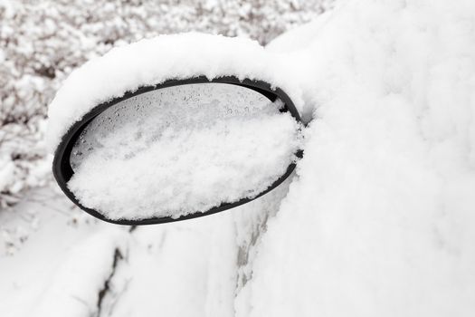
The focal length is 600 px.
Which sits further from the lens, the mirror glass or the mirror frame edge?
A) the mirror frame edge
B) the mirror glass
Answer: B
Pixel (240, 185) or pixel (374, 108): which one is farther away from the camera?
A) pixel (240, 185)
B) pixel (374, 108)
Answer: A
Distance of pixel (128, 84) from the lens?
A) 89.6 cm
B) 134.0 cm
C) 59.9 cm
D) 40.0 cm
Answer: D
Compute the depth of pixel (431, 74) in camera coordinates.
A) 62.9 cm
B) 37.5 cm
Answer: B
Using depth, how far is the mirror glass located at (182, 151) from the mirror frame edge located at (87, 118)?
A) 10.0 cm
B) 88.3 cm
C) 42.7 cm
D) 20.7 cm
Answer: A
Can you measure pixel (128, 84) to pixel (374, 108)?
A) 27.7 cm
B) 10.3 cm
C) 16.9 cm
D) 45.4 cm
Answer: C
